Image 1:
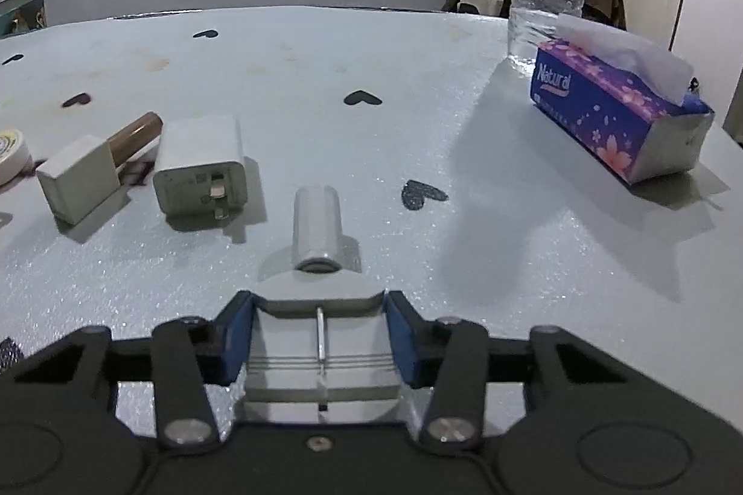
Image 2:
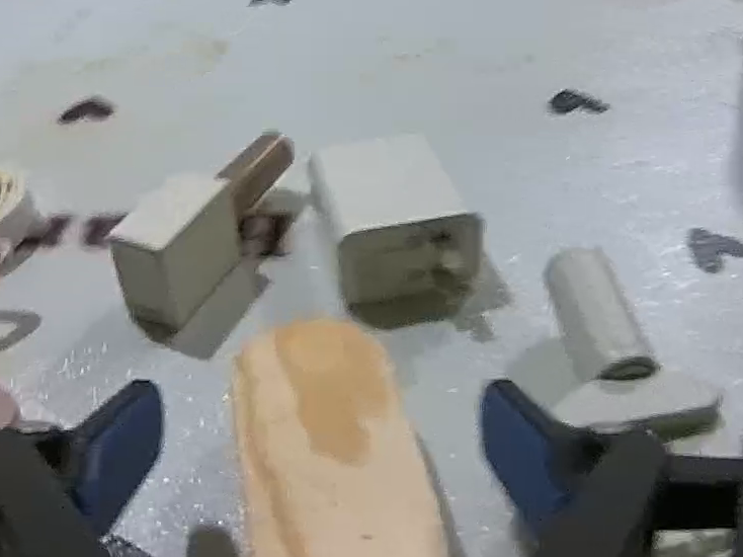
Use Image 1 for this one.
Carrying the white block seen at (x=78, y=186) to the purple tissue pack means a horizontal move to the right in the frame.
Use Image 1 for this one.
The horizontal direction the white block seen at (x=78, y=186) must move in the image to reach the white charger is right.
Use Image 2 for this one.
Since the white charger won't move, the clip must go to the right in the image to meet it.
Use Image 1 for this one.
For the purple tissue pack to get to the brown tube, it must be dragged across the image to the left.
